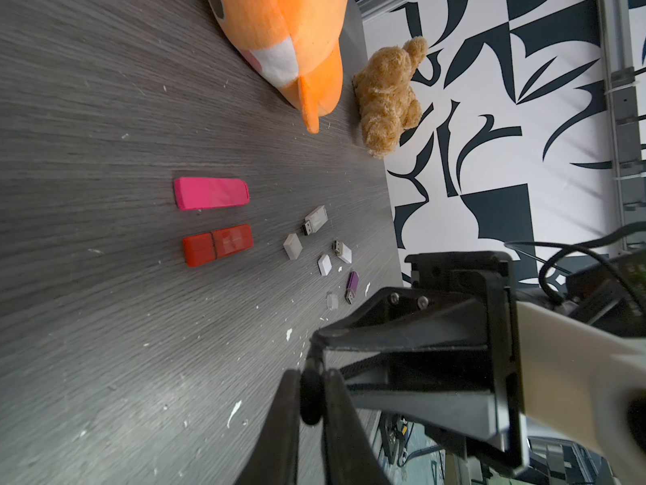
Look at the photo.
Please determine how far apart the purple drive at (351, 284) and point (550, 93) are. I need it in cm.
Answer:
approx. 58.8 cm
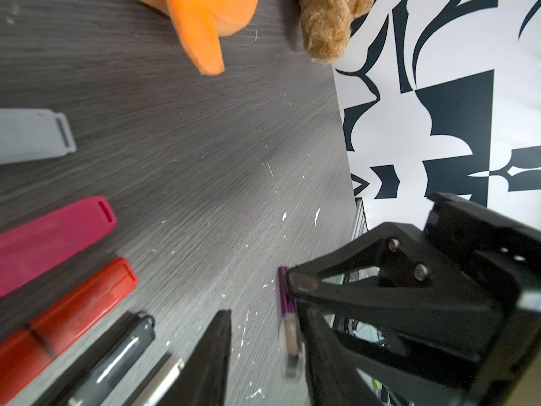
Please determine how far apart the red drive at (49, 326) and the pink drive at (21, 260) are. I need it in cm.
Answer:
approx. 2.6 cm
